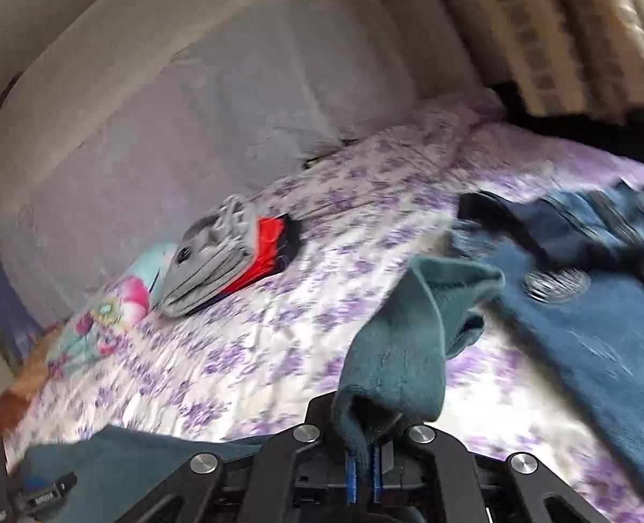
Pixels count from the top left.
Camera distance of the surface at (247, 371) (millimeters)? A rough figure will do. Return JSON.
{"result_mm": 336}
Distance of the surface at (374, 421) from the lens (millimeters)? A rough figure will do. Return JSON.
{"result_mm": 82}
Tell me how far into the scene the surface at (177, 389) sits, measured from the camera. In millimeters, please. A rough figure will do. Return JSON.
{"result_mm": 365}
depth from camera for the surface at (182, 409)
In millimeters, please. A rough figure will do. Return JSON.
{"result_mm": 313}
Taking depth into account, what's the distance between the surface at (182, 409) and the surface at (532, 29) (millimeters)? A rough figure will do. Return JSON.
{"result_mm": 735}
What's the distance from my viewpoint to the surface at (532, 29) (millimeters)? A rough figure will do. Return JSON.
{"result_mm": 358}
In the actual world, the surface at (446, 197) is how far from the surface at (247, 371) (millimeters)? A rough figure will do. Return JSON.
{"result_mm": 405}
